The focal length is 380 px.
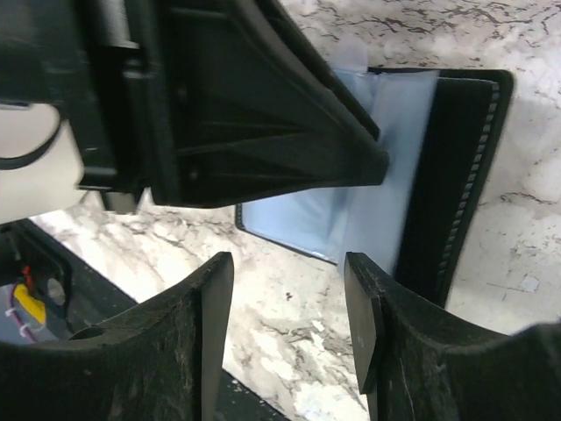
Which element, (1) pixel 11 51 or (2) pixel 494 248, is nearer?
(1) pixel 11 51

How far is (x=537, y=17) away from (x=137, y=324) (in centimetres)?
16.7

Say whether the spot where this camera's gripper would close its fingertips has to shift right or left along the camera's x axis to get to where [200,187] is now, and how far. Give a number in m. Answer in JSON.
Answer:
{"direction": "left", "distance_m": 0.031}

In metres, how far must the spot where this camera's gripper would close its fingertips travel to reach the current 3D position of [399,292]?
0.06

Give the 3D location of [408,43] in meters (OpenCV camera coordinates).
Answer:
(0.057, -0.073, 0.163)

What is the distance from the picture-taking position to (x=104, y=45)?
99 millimetres

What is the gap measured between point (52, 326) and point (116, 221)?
21.2cm

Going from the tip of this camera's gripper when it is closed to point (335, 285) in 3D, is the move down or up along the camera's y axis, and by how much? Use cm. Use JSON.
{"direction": "down", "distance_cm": 2.3}

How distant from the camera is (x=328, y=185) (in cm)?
14.4

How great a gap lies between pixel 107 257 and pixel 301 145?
280 mm

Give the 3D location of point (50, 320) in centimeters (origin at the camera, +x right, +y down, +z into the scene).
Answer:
(-26.2, 12.6, 44.9)

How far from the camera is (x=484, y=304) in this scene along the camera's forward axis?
0.552 feet

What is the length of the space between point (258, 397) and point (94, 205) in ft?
0.70

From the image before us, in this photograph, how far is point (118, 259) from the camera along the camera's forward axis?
0.34 meters

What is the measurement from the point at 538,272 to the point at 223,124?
141 mm

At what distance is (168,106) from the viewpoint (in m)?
0.11

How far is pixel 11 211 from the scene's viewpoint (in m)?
0.29

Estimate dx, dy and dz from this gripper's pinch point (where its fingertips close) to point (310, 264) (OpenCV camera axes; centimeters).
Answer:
(1.4, 1.2, 7.2)

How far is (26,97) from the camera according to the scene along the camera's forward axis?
11.3cm

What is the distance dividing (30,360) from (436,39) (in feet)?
0.56

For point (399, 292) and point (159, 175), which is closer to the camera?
point (399, 292)

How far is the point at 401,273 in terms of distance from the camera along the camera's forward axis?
0.17m

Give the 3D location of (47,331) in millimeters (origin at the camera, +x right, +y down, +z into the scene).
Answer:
(-274, 142, 464)

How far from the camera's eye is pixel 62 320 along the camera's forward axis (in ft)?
1.40

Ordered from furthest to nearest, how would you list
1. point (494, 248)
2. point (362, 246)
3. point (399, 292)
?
point (362, 246) → point (494, 248) → point (399, 292)

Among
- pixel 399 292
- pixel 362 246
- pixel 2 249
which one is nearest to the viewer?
pixel 399 292

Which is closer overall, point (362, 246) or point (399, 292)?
point (399, 292)
